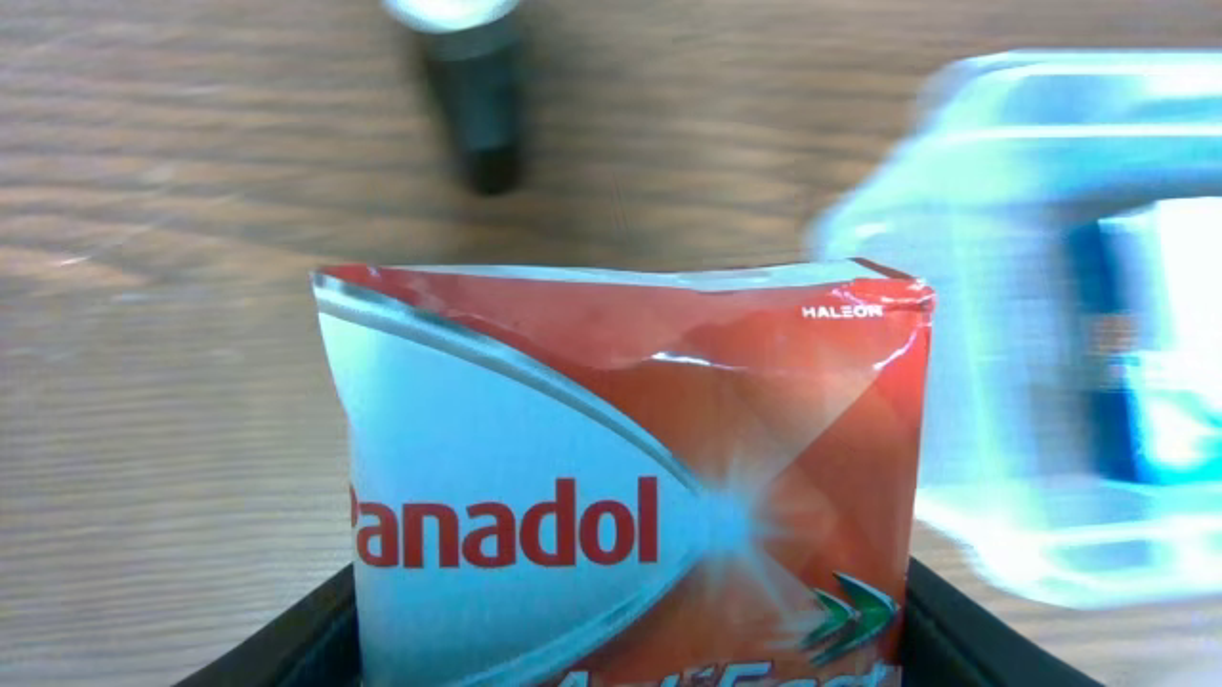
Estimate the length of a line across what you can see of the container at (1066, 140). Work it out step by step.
Physical size ≈ 22.7 cm
Edges: (1015, 52), (1015, 592)
Apparent size = 592 - 52 = 540 px
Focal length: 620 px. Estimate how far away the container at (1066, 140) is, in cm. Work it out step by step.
Distance from the camera = focal length · physical size / apparent size = 620 · 22.7 / 540 = 26.1 cm
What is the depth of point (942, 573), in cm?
23.8
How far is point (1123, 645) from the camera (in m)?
0.245
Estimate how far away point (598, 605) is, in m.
0.063
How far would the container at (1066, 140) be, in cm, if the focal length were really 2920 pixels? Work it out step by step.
Distance from the camera = focal length · physical size / apparent size = 2920 · 22.7 / 540 = 122.7 cm
